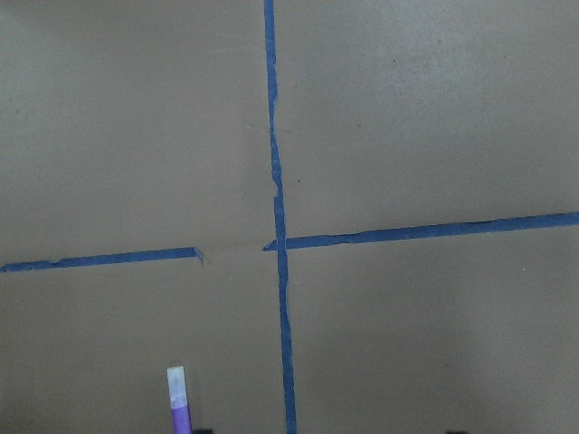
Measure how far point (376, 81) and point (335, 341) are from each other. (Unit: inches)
9.3 in.

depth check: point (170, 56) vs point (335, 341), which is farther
Point (170, 56).

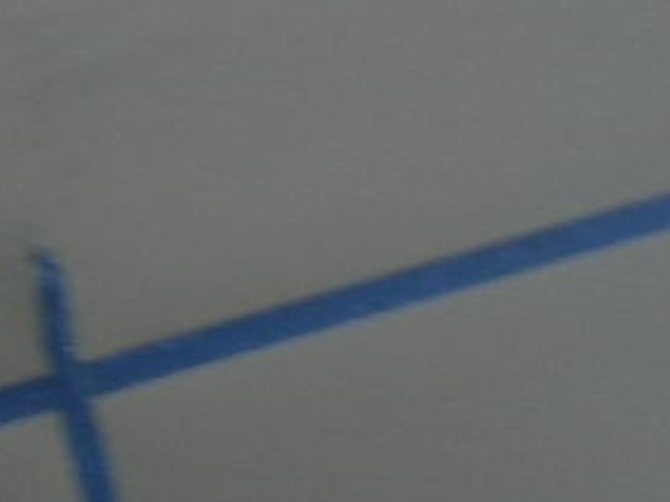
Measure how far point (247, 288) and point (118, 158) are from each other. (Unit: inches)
1.9 in.

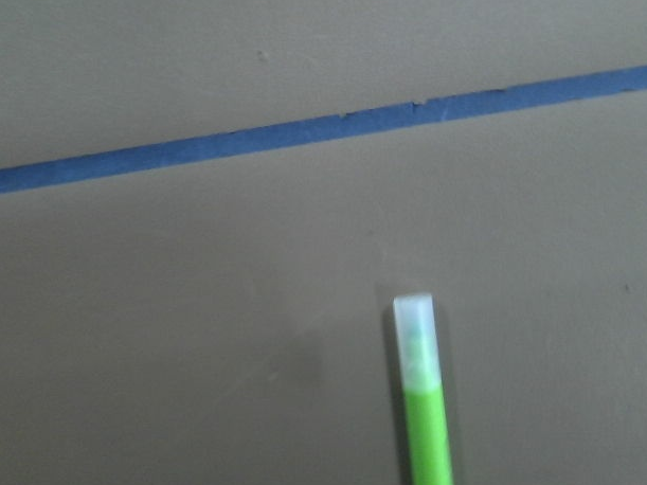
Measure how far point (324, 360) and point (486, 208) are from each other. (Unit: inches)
3.7 in.

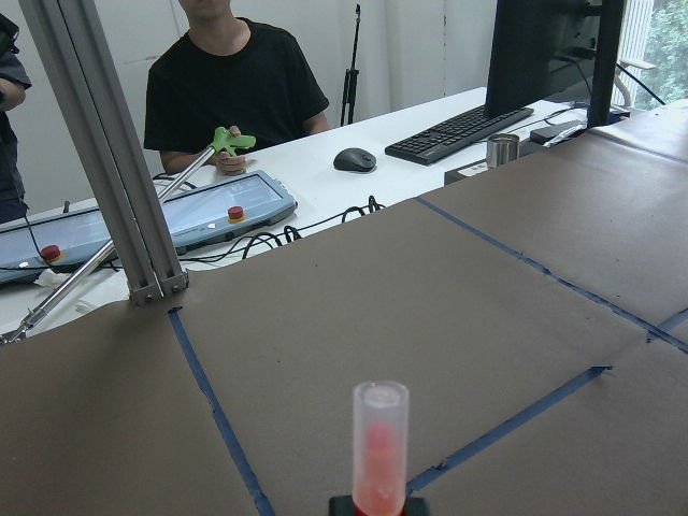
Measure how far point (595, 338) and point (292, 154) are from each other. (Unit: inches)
38.3 in.

